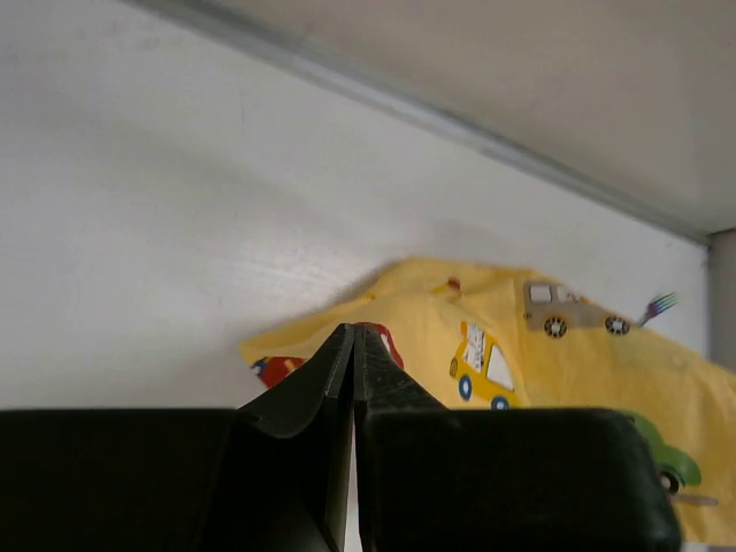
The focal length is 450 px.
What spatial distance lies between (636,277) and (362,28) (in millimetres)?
539

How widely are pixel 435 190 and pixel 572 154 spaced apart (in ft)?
0.77

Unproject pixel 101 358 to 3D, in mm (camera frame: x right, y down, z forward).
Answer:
(-208, 58, 344)

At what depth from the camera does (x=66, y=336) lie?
33.4 centimetres

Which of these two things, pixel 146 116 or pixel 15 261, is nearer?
pixel 15 261

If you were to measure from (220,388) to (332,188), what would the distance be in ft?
0.71

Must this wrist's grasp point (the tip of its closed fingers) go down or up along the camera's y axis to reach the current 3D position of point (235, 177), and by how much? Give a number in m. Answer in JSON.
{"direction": "up", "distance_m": 0.111}

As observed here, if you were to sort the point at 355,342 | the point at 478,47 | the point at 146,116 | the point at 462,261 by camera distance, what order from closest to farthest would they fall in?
the point at 355,342
the point at 146,116
the point at 478,47
the point at 462,261

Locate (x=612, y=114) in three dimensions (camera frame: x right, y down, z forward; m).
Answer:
(0.279, -0.195, 0.516)

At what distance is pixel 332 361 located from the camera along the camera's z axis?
0.350 ft

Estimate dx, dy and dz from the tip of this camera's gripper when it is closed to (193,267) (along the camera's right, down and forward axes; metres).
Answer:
(-0.145, -0.029, 0.232)

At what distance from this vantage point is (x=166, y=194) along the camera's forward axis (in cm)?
37.6

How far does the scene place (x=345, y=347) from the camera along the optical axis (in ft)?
0.39

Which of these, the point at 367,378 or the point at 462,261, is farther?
the point at 462,261

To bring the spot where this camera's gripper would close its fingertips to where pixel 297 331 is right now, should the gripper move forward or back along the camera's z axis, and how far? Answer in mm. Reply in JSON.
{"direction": "forward", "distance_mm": 234}

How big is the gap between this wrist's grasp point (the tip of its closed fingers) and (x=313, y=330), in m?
0.23

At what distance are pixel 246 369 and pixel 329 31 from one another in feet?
1.09

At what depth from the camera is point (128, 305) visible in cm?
35.6

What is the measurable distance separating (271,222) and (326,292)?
83 millimetres

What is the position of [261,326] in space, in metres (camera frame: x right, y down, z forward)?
(-0.098, 0.039, 0.404)

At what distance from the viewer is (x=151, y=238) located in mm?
368

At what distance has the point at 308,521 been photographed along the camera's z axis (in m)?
0.06

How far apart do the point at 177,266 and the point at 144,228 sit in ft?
0.13

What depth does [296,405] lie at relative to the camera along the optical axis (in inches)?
3.20

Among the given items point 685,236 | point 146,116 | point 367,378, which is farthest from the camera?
point 685,236

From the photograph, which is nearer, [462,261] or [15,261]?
[15,261]

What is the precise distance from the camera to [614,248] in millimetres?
662
